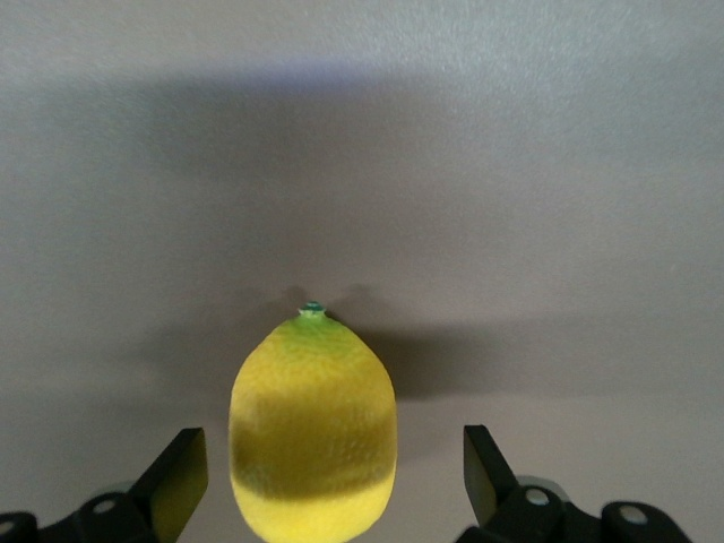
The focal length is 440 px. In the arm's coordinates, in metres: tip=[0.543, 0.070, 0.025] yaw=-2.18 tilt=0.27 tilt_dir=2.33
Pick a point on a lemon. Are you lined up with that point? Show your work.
Lemon: pixel (313, 429)
Going straight down, the gripper lands at: (336, 432)
Offset right in the picture ≈ -0.003 m
Offset up in the picture ≈ 0.025 m
Picture right, in the arm's axes = (cos(yaw), sin(yaw)) = (cos(-2.18), sin(-2.18)) = (-0.572, -0.820)
Picture up, in the arm's axes = (-sin(yaw), cos(yaw)) = (0.820, -0.572)
Move = offset right · picture right + offset up · picture up = -0.003 · (-0.572, -0.820) + 0.025 · (0.820, -0.572) = (0.022, -0.012) m
Goal = tip + move = (0.543, 0.070) + (0.022, -0.012) = (0.565, 0.058) m
Distance to move = √(0.022² + (-0.012)²) = 0.025 m
Lined up (within 0.02 m)? 0.025 ≥ 0.02, so no
